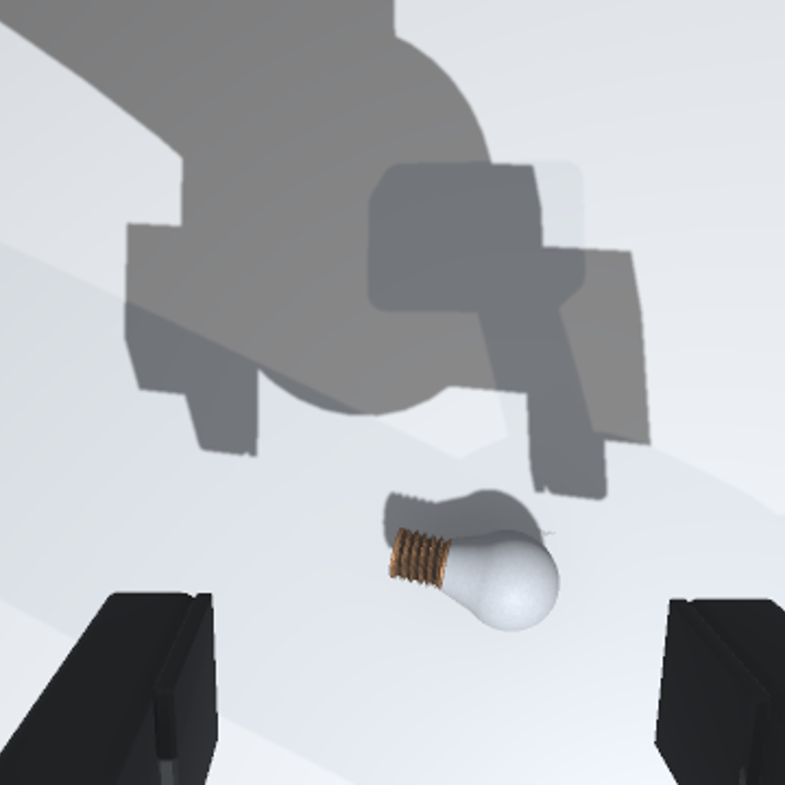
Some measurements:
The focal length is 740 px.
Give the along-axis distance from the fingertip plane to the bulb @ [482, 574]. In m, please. about 0.047 m
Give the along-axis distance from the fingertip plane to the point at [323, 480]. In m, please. about 0.079 m
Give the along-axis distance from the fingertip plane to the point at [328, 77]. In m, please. about 0.119 m
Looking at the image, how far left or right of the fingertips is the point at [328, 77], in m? left by 0.021 m
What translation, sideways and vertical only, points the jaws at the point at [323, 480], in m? left by 0.020 m / up by 0.001 m
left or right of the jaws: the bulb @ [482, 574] right
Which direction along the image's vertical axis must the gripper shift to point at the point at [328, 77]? up
